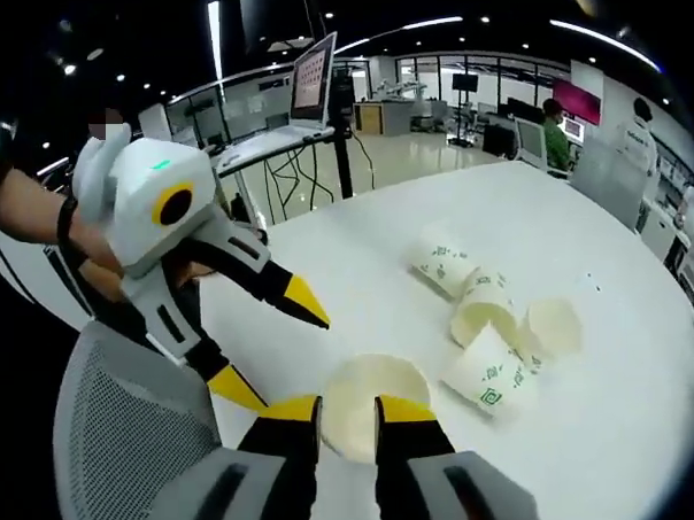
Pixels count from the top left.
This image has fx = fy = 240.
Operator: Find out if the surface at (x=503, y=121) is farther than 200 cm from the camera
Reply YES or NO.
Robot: YES.
